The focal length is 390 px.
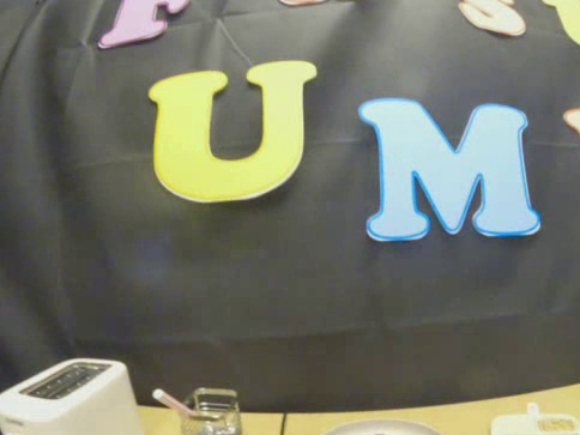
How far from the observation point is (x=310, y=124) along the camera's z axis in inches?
29.35

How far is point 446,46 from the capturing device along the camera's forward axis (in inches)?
29.60

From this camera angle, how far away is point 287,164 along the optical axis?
29.21 inches

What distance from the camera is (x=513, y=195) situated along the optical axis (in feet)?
2.293

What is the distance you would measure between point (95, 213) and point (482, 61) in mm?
937

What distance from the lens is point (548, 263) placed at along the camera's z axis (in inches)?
26.48

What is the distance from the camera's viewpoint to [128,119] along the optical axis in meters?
0.786

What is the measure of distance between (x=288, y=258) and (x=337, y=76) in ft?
1.453

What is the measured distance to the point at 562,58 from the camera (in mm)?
724

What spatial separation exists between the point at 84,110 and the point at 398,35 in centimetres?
74.7

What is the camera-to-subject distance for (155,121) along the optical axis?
0.779 m

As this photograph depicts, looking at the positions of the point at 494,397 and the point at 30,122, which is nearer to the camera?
the point at 494,397

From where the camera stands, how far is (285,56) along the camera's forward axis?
2.563ft

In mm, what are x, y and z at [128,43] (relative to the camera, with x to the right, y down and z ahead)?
(-420, -525, 838)

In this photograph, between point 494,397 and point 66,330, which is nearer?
point 494,397

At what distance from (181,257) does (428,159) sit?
532 millimetres

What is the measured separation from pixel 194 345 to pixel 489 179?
717 millimetres

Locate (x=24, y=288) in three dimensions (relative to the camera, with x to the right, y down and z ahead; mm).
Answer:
(-645, 157, 748)

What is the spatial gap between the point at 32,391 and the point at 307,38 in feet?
2.974

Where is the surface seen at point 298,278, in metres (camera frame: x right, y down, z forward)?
(0.016, 0.131, 0.716)
